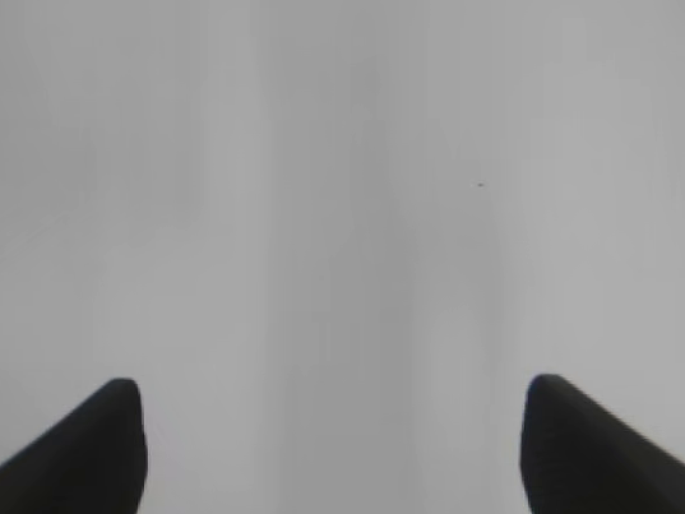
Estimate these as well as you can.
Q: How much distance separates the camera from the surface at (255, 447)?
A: 30.2 cm.
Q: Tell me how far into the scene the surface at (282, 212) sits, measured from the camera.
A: 28.8 cm.
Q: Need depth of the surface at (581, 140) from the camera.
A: 26.5 cm.
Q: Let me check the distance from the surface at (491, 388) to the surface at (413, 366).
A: 3.5 cm.
